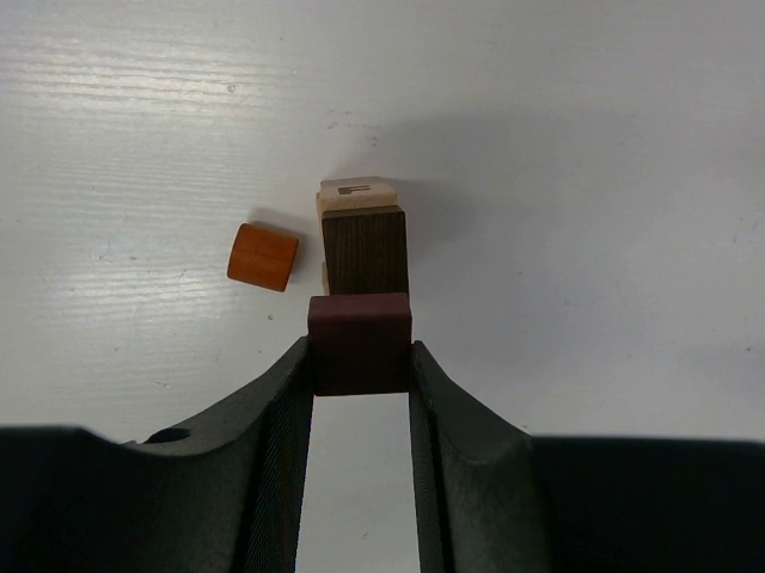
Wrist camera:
What 3D move in camera directions (left/right, up/down, forward/back) takes the reddish-brown cube at (261, 262) to the position of the dark brown block at (365, 239)? A rough figure will do.
Answer: Right 0.05 m / up 0.00 m / back 0.06 m.
Which is it in the photo: is the maroon block at (360, 333) up or down from the dark brown block at (365, 239)?
Answer: Down.
So the gripper opens to 0.01 m. Is the reddish-brown cube at (261, 262) too wide for it?
Answer: Yes.
